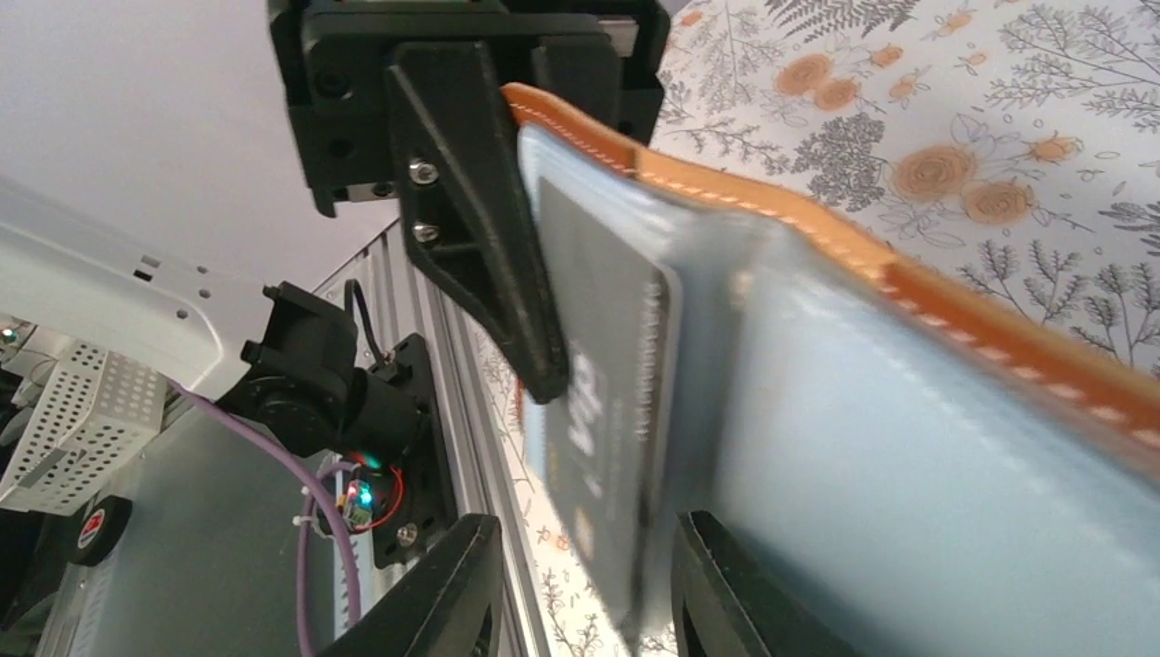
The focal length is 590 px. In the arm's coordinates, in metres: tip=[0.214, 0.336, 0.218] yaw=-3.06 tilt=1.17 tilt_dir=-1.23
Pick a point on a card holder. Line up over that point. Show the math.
Card holder: at (889, 452)
Spot straight below the gripper: (628, 561)
Error right in the image ≈ 0.047 m
Error up in the image ≈ -0.004 m
Image right, in the arm's axes = (cos(yaw), sin(yaw)) = (cos(-3.06), sin(-3.06)) = (-0.997, -0.082)
Image up, in the arm's axes = (-sin(yaw), cos(yaw)) = (0.082, -0.997)
Move = error right * image right + error up * image up = 0.047 * (-0.997, -0.082) + (-0.004) * (0.082, -0.997) = (-0.047, 0.000) m
Target = tip + move = (0.214, 0.336) + (-0.047, 0.000) = (0.167, 0.336) m
Distance to move = sqrt((-0.047)^2 + 0.000^2) = 0.047 m
Lined up before the move (within 0.02 m)? 0.047 >= 0.02, so no
